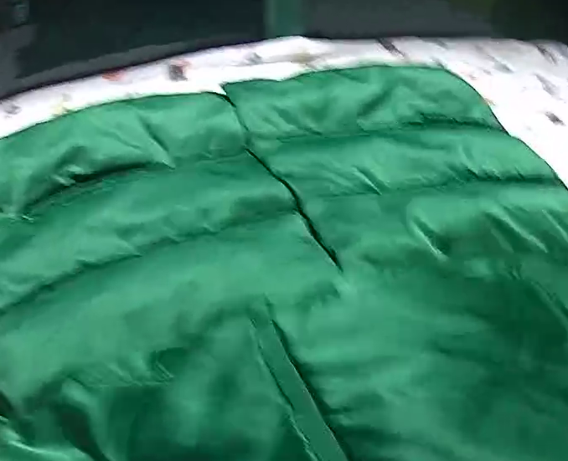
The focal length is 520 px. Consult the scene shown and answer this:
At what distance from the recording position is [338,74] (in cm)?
45.0

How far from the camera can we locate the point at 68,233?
304 millimetres

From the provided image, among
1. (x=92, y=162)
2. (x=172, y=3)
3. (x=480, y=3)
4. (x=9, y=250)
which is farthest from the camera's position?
(x=480, y=3)

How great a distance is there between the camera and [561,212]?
316 millimetres

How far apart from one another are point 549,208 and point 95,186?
12.25 inches

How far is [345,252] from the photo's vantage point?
270 mm

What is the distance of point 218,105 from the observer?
1.362 feet

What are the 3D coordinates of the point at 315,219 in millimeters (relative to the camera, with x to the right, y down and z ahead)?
(18, -6, 298)

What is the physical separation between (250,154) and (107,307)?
0.18 metres

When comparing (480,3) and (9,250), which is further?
(480,3)

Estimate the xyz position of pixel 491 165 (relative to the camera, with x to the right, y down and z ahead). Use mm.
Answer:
(147, -53, 353)

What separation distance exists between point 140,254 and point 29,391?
0.332ft

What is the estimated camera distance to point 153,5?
56.4 centimetres

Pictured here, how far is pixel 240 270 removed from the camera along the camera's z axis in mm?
255

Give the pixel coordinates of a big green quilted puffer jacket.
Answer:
[287, 320]

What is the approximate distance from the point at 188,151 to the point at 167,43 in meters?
0.29

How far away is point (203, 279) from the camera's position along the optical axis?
25.0 cm

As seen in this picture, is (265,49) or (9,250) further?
(265,49)
